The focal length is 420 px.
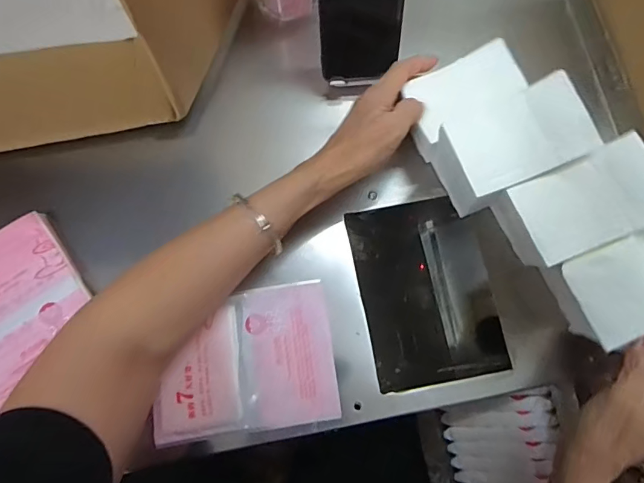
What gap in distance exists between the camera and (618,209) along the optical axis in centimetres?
31.1

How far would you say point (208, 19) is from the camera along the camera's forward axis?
0.397 metres

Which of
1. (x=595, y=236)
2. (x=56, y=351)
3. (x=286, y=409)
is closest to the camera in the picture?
(x=56, y=351)

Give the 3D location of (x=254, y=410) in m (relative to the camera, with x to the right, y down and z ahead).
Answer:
(-0.059, 0.148, 0.367)

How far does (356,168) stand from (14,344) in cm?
33.3

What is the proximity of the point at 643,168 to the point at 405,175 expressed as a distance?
0.195 meters

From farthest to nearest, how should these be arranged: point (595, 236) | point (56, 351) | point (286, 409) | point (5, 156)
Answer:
point (5, 156), point (286, 409), point (595, 236), point (56, 351)

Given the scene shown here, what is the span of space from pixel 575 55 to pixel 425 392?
39.5 centimetres

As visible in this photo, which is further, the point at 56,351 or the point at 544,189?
the point at 544,189

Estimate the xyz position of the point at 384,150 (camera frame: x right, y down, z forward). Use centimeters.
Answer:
(5.2, -7.6, 35.1)

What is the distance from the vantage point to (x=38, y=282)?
15.06 inches

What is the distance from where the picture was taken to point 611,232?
31.1 centimetres

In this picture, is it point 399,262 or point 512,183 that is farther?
point 399,262

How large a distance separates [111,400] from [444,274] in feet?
1.388

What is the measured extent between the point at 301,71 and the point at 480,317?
381mm

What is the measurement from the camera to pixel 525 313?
15.76 inches

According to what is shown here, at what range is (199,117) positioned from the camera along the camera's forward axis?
1.516ft

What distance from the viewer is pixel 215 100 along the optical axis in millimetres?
469

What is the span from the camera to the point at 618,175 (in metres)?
0.313

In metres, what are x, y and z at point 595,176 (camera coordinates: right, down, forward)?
(0.207, -0.049, 0.318)

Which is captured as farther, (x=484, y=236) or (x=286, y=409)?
(x=484, y=236)

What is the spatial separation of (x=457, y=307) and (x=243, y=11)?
446mm

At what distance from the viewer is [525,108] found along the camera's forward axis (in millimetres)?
339
